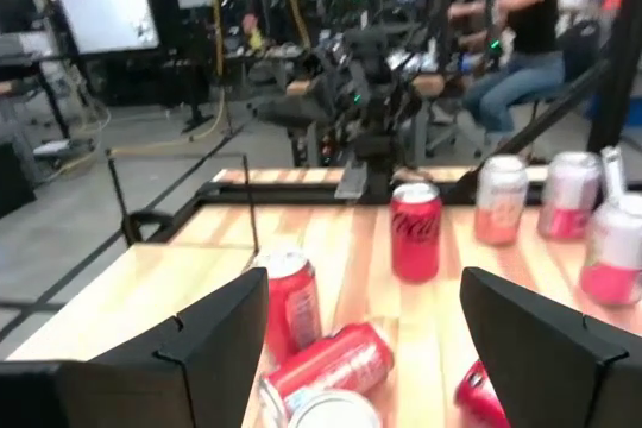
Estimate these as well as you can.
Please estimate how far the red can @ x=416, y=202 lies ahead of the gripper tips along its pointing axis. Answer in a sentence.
For the fingertips to be even with the red can @ x=416, y=202, the arm must advance 36.0 cm.
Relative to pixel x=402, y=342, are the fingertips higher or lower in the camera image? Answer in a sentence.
In the camera image, the fingertips appear higher than pixel x=402, y=342.
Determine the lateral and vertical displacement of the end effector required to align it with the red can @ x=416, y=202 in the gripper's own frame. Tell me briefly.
Shift 9.7 cm right and 9.0 cm down.
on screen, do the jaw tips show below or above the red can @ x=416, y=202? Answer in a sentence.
The jaw tips appear below the red can @ x=416, y=202 in the frame.
